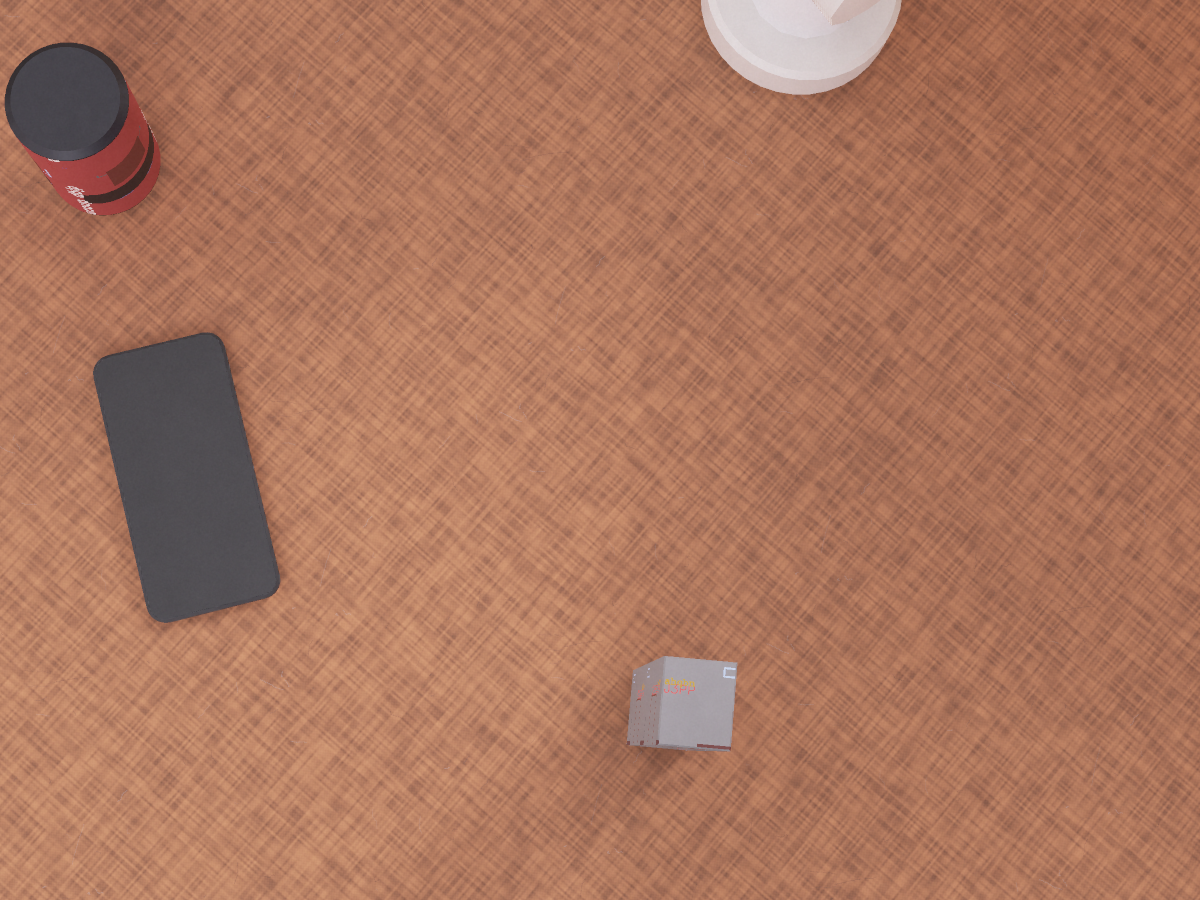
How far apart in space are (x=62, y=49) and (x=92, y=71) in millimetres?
20

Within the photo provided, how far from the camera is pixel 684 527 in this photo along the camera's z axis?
1199 millimetres

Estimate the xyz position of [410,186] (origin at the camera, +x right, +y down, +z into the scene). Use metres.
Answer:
(-0.114, -0.158, 1.218)

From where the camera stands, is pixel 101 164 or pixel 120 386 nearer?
pixel 101 164

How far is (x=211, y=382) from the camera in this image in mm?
1185

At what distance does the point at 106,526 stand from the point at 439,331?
225mm

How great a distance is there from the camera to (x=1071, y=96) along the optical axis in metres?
1.253

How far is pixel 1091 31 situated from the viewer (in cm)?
126.0

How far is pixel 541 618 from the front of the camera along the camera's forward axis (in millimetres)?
1186

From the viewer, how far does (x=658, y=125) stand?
1.233m

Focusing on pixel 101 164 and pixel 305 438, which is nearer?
pixel 101 164

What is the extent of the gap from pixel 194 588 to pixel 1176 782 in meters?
0.585

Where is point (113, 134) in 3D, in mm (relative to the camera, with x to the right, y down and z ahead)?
(-261, -169, 1089)

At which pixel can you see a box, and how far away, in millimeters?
(683, 704), 989 millimeters

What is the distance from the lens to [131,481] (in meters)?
1.174

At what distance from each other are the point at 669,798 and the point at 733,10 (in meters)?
0.467

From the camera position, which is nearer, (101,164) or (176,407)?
(101,164)

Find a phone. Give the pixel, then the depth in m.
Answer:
(186, 477), 1.176 m

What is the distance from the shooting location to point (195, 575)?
1.168 meters
